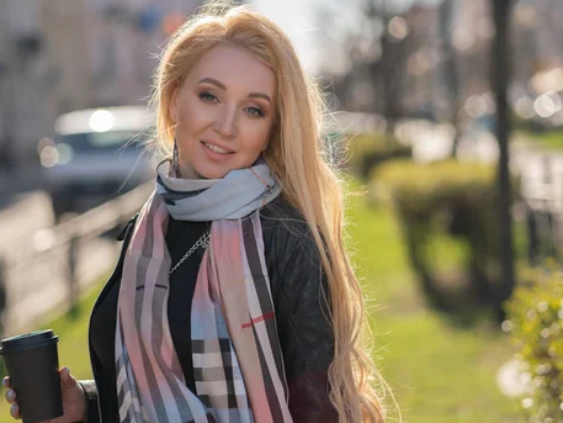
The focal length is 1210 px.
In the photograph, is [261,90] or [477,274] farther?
[477,274]

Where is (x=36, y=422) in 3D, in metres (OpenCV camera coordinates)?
(-0.53, 0.46, 2.62)

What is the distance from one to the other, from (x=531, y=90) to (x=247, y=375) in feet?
211

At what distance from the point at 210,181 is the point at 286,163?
0.54 ft

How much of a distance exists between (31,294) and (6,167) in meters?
29.1

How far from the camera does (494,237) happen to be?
11.5 m

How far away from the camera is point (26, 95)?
45.7m

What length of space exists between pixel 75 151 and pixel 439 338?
1216 cm

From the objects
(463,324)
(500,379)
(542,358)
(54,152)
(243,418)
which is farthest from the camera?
(54,152)

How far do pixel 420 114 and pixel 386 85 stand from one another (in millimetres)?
40145

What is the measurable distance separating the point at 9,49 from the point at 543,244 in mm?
35294

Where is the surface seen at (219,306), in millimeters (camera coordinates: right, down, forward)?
(-125, 192, 2449)

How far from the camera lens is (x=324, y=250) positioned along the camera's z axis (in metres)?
2.46

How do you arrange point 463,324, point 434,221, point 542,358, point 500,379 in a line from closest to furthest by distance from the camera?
point 542,358 < point 500,379 < point 463,324 < point 434,221

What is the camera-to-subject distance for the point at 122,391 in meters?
2.52

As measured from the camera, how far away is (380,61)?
32.3 metres

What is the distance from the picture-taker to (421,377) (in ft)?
26.0

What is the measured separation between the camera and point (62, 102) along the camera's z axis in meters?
52.9

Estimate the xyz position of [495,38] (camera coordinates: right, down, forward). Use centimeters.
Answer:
(181, -146, 1021)

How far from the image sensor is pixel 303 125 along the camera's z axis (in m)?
2.59

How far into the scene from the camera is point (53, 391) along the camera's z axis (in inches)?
103

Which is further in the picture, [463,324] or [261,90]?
[463,324]

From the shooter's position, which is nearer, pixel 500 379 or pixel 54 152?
pixel 500 379
